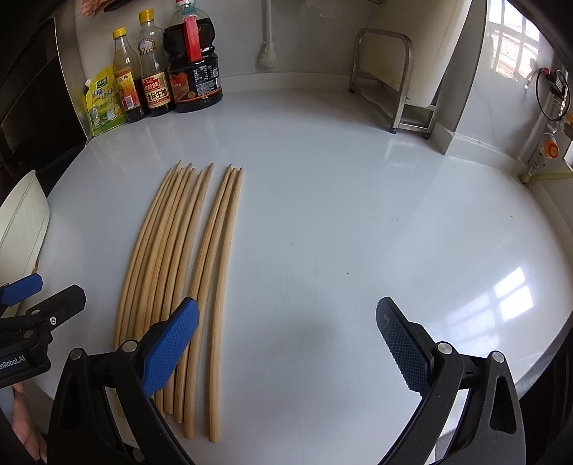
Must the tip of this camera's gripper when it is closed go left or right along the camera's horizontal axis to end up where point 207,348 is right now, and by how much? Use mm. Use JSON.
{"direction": "left", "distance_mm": 53}

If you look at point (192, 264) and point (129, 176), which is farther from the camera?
point (129, 176)

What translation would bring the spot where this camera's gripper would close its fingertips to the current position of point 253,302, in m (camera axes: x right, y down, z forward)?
(-0.024, 0.003, 0.015)

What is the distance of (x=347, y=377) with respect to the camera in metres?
0.12

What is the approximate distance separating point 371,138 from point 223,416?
344 mm

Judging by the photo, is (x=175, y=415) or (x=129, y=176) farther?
(x=129, y=176)

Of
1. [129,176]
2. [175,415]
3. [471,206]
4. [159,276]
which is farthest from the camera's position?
[129,176]

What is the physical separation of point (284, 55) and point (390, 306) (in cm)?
49.8

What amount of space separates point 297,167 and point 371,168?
0.09m

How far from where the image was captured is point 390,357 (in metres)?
0.12

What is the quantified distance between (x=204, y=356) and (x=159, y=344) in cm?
6.2

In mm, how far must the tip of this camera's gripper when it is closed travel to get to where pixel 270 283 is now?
28

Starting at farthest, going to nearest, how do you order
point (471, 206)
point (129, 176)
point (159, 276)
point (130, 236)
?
point (129, 176)
point (471, 206)
point (130, 236)
point (159, 276)

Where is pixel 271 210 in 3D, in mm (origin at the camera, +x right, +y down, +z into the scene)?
(-14, -30, 190)

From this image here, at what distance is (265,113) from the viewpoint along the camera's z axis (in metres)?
0.31

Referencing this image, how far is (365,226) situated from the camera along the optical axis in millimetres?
182

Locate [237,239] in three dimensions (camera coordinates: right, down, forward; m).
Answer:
(-0.040, -0.004, 0.173)

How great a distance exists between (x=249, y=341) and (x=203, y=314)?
0.04 meters

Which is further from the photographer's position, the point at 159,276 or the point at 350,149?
the point at 350,149

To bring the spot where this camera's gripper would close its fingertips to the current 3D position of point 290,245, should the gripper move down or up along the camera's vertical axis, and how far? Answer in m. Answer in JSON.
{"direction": "up", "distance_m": 0.036}

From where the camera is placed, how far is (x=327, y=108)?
1.086ft

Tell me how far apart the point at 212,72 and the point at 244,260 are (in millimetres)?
374

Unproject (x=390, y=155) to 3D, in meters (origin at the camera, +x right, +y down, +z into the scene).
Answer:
(0.134, -0.116, 0.249)

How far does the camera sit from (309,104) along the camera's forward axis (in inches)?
13.39

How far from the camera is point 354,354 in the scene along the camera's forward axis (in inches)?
4.87

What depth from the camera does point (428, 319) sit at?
0.437 ft

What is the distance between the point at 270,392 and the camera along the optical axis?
0.11 meters
